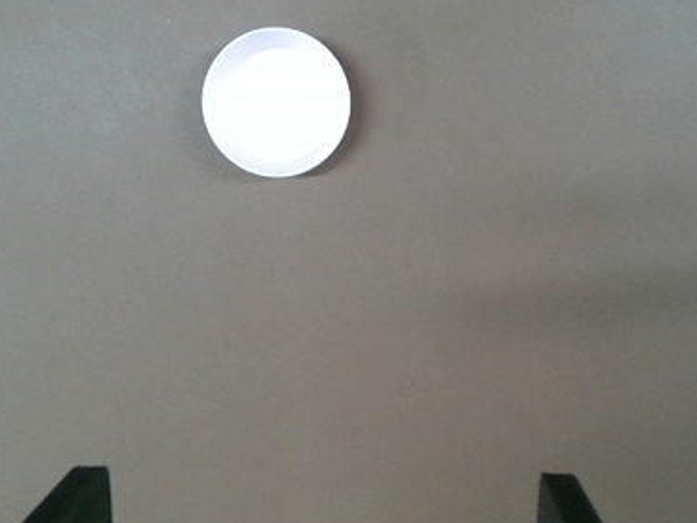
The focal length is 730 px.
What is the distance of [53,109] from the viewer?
626mm

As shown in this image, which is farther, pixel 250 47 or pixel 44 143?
pixel 44 143

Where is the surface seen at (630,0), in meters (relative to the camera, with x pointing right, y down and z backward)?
(0.239, -0.220, -0.598)

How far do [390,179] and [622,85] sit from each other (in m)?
0.215

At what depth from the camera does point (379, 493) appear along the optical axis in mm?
678

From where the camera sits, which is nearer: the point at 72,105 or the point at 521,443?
the point at 72,105

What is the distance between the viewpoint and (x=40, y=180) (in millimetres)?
637

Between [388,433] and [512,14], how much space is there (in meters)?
0.385

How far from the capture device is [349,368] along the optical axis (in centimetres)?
65.8

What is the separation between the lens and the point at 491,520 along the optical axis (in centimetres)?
67.9

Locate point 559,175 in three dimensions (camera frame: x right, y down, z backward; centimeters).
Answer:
(18.4, -7.5, -62.4)

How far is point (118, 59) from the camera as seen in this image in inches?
24.32

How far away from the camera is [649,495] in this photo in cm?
67.1

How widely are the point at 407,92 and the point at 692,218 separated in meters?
0.274

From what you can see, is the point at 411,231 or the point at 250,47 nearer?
the point at 250,47

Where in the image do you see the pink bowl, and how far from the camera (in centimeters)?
(276, 102), 60.9 centimeters

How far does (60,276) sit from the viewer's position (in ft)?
2.135

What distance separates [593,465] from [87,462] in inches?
18.38
